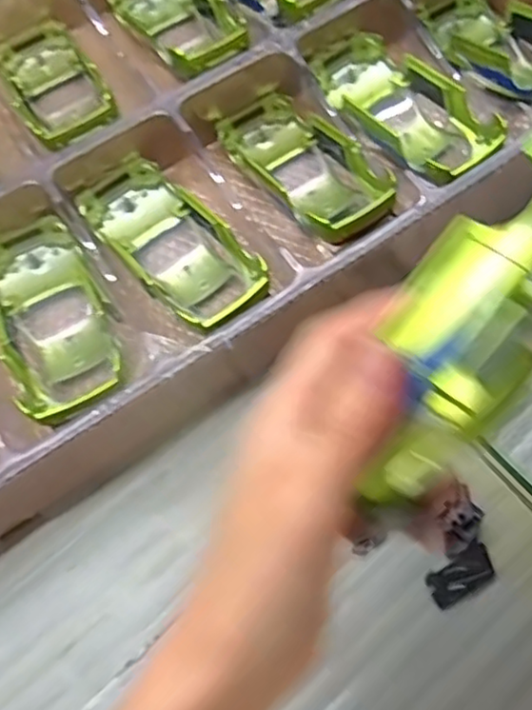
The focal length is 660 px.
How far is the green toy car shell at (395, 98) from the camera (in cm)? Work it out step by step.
Edge pixels: (333, 43), (478, 164)
Actual size ≈ 11.4 cm
Size in the image = √((478 - 333)² + (164 - 43)²) = 189 px
Distance from the camera = focal length · actual size / size in the image = 660 · 11.4 / 189 = 39.8 cm
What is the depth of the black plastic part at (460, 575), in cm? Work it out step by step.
Edge pixels: (431, 595), (489, 556)
Actual size ≈ 3.4 cm
Size in the image = √((489 - 431)² + (595 - 556)²) = 70 px
Distance from the camera = focal length · actual size / size in the image = 660 · 3.4 / 70 = 32.1 cm
